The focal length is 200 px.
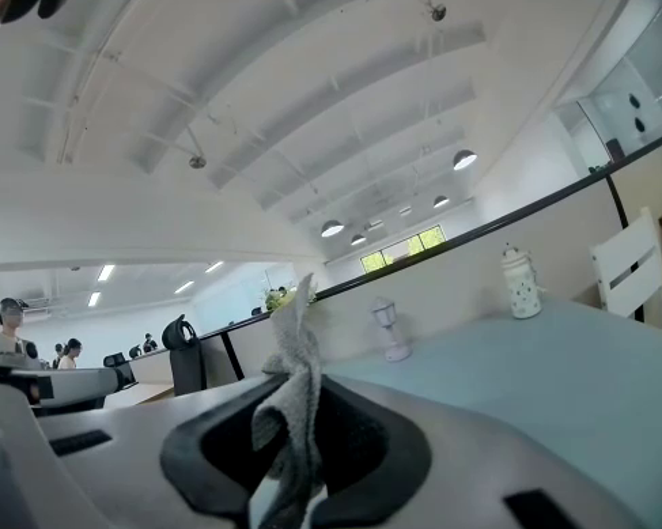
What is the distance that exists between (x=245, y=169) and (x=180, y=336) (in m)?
3.235

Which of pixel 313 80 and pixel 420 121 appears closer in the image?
pixel 313 80

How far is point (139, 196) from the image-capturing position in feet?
6.620

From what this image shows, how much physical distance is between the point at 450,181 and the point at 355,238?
3018mm

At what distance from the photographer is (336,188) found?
5049mm

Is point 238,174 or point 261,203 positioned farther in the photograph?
point 261,203

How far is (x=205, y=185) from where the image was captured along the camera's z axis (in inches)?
123.83

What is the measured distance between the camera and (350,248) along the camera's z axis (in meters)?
5.973

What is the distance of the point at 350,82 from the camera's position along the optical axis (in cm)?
254.4

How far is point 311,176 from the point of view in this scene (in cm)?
422.0

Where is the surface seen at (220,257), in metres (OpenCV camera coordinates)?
(-1.871, -0.126, 3.193)

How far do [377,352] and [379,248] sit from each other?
206.48 inches

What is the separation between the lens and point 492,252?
22.26 inches

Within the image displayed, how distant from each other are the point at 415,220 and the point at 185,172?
5.341m

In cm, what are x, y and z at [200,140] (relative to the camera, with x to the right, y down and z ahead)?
(-175.9, -175.7, 226.9)

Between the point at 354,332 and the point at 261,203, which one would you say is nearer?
the point at 354,332

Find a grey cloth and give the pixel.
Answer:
(297, 396)

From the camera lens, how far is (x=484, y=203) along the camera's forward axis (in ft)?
15.437
